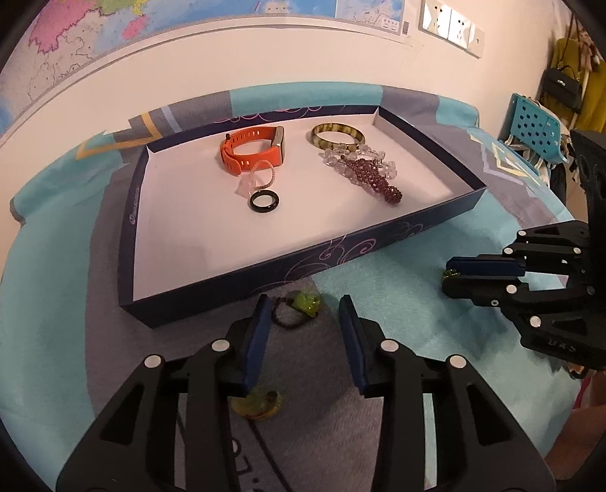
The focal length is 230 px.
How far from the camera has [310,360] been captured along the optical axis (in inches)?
4.30

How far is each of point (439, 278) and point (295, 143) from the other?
190 mm

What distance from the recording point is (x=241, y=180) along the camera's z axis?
18.4 cm

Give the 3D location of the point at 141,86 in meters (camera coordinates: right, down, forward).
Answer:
(-0.212, -0.204, 0.192)

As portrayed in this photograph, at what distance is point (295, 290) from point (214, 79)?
291 millimetres

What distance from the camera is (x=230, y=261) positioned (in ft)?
0.462

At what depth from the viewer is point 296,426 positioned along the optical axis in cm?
8.7

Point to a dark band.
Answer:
(300, 306)

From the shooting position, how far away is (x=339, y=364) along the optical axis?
0.108m

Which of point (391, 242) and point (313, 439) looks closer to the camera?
point (313, 439)

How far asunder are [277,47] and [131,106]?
21.5 centimetres

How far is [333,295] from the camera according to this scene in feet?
0.438

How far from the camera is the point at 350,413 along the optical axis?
9.2cm

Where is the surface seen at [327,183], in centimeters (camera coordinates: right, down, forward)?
(1.9, -5.2, 19.4)

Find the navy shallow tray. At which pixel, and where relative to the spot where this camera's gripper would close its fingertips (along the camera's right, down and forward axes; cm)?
[336,259], offset (1.8, -2.5, 0.6)

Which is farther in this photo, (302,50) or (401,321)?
(302,50)

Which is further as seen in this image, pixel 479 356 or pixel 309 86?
pixel 309 86

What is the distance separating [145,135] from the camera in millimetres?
228

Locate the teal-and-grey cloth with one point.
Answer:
(50, 303)

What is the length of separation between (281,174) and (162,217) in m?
0.107
